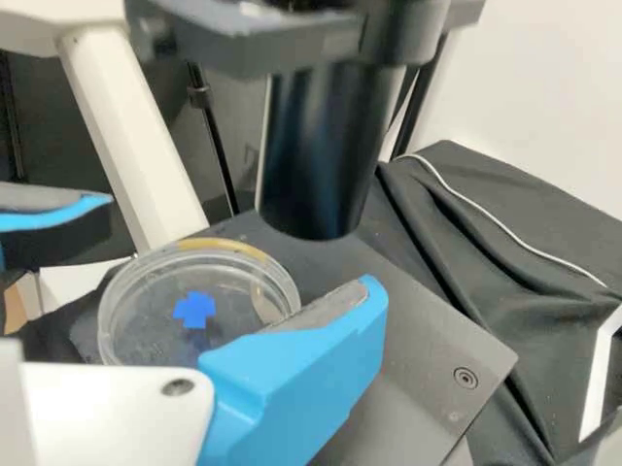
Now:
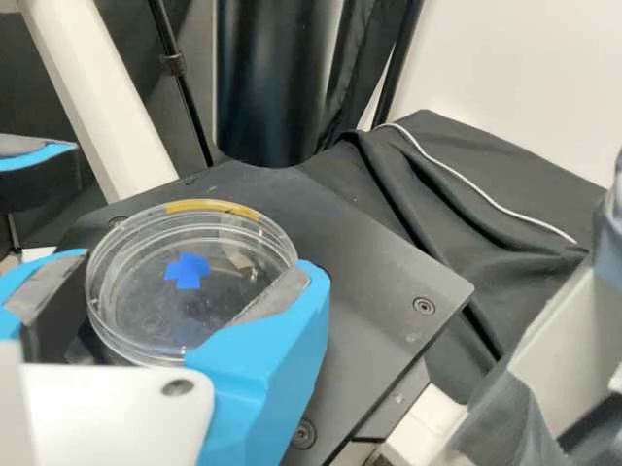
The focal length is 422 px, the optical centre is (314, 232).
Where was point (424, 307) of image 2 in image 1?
[465, 379]
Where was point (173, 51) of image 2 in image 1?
[201, 83]
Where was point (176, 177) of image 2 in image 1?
[206, 225]
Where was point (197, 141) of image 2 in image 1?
[220, 171]
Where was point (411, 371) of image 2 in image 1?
[454, 452]
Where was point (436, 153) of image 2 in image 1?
[459, 186]
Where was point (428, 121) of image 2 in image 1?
[449, 152]
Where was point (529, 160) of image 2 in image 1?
[553, 196]
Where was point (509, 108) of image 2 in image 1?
[533, 142]
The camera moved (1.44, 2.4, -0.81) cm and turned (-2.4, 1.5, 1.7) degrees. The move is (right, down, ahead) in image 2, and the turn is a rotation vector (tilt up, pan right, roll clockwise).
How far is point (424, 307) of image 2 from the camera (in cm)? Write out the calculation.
In image 1: (465, 379)
Lens distortion: small
Corrected for the turn = (465, 379) rotated by (2.4, -1.5, -1.7) degrees = (455, 354)
Parallax in y = 354 - 307 = 47 px
Pixels from centre = 354 - 232 = 122 px
Depth = (focal length * move down - pixels from centre * move ahead) / parallax = (422 * 2.4 - 122 * (-0.81)) / 47 = (1012.8 - (-98.82)) / 47 = 1111.62 / 47 = 23.7 cm
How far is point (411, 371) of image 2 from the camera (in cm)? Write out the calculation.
In image 1: (454, 452)
Lens distortion: small
Corrected for the turn = (454, 452) rotated by (2.4, -1.5, -1.7) degrees = (445, 424)
Parallax in y = 424 - 371 = 53 px
Pixels from centre = 424 - 232 = 192 px
Depth = (focal length * move down - pixels from centre * move ahead) / parallax = (422 * 2.4 - 192 * (-0.81)) / 53 = (1012.8 - (-155.52)) / 53 = 1168.32 / 53 = 22.0 cm
